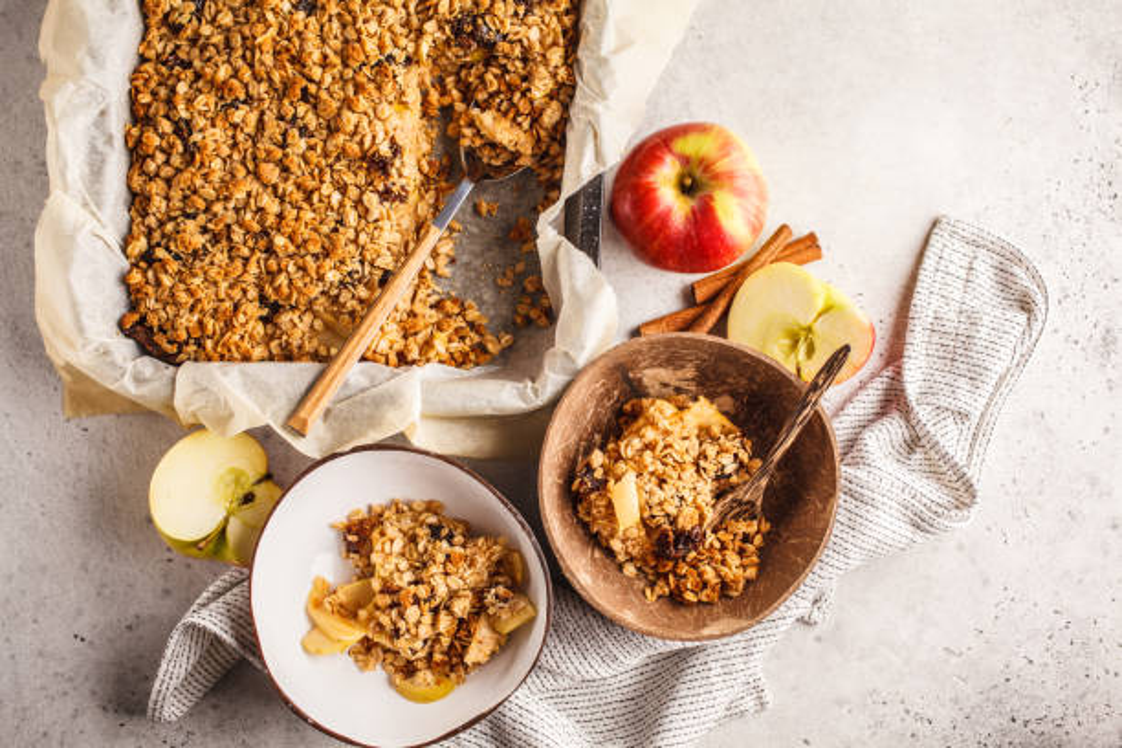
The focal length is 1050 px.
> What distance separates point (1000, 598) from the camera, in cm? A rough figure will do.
Its depth is about 54cm.
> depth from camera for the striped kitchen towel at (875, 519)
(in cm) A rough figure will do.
It's 51cm away.
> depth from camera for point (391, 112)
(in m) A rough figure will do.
The camera is 0.48m from point (391, 112).
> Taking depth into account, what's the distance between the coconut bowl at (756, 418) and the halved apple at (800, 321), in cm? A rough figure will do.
Straight line: 5cm.
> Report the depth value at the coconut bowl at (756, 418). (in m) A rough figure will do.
The coconut bowl at (756, 418) sits about 0.50m away.
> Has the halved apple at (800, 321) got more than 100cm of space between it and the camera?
No.
